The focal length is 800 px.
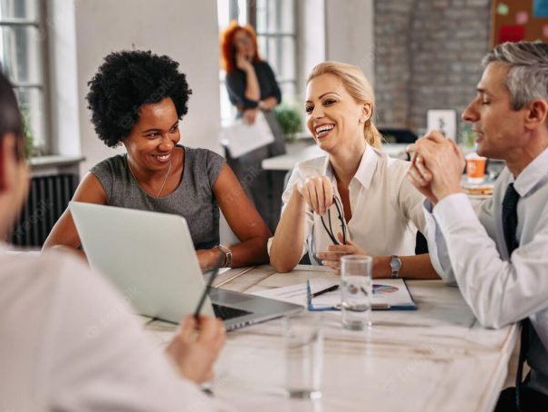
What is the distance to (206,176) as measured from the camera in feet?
7.77

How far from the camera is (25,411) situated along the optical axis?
72cm

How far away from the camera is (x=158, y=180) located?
7.70 feet

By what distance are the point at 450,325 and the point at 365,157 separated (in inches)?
34.1

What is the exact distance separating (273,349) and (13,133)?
0.73 m

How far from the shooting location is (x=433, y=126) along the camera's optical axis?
4861 mm

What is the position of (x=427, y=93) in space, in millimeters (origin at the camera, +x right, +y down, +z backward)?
(1514, -1106, -7916)

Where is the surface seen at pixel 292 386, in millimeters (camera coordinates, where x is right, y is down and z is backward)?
(27, 267, -1195)

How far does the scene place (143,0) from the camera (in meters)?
4.76

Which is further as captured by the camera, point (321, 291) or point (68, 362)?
point (321, 291)

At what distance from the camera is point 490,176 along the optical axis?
392cm

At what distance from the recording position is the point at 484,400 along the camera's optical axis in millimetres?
1172

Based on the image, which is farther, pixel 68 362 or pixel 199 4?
pixel 199 4

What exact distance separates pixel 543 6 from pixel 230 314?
680cm

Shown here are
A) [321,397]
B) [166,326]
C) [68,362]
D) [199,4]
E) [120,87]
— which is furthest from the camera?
[199,4]

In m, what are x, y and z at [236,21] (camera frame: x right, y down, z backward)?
(-0.28, -1.37, -5.96)

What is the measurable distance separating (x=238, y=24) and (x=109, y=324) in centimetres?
525

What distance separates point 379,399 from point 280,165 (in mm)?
3469

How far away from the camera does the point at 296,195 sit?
2.11 metres

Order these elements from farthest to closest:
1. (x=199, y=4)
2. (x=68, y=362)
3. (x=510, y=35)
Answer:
(x=510, y=35) → (x=199, y=4) → (x=68, y=362)

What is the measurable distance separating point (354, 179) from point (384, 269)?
1.51 ft

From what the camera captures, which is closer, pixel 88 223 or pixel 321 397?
pixel 321 397

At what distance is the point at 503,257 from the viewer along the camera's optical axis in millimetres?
1771
